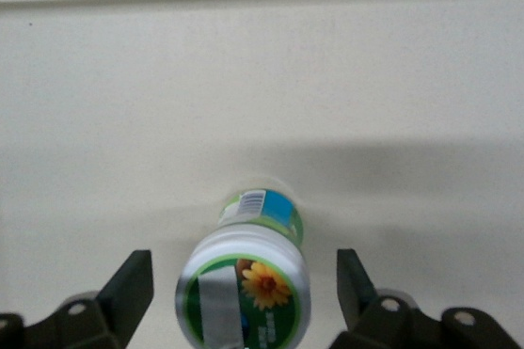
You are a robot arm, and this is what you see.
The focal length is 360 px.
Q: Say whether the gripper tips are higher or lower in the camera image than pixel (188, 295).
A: higher
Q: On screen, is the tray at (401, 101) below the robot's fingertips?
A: no
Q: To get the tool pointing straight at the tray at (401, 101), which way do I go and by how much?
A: right by 8.6 cm, then up by 6.4 cm
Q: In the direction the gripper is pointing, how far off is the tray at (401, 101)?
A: approximately 6.3 cm
